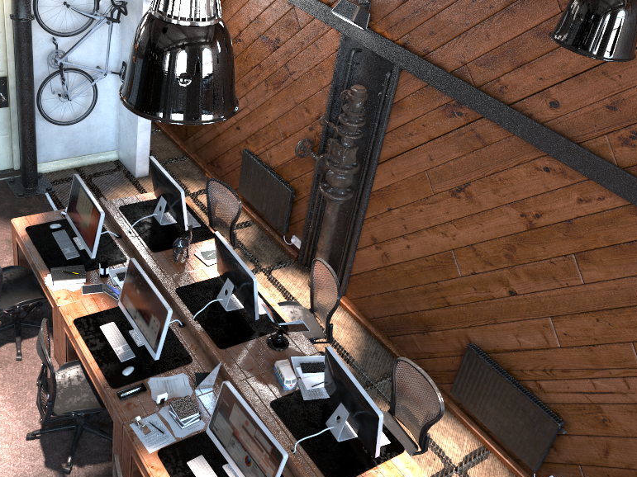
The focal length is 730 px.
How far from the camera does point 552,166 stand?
5455 mm

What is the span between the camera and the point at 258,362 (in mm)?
5943

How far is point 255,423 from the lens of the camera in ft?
15.5

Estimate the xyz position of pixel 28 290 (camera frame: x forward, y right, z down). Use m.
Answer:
(6.55, -2.62, 0.47)

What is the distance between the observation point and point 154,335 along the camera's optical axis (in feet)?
18.4

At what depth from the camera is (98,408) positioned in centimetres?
554

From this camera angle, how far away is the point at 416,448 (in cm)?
586

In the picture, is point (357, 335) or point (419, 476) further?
point (357, 335)

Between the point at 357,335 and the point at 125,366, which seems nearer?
the point at 125,366

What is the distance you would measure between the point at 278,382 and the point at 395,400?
978mm

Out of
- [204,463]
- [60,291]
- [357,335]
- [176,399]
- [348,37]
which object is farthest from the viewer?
[357,335]

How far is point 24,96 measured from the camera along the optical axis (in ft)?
26.0

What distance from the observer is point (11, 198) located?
840 centimetres

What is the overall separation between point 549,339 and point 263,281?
3.24 m

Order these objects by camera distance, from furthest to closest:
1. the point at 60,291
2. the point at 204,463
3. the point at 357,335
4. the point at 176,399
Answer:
the point at 357,335 > the point at 60,291 > the point at 176,399 > the point at 204,463

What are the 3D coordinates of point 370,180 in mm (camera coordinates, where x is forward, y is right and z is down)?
(7054, 499, -562)

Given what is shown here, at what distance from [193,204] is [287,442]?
4.31 meters

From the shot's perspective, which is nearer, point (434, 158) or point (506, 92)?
point (506, 92)

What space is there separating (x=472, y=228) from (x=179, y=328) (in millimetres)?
2593

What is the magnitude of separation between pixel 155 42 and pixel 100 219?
4112 mm

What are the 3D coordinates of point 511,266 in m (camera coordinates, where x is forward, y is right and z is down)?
(6.00, 1.56, 0.23)

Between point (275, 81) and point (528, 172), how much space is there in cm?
335

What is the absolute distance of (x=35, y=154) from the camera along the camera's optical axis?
8414 millimetres
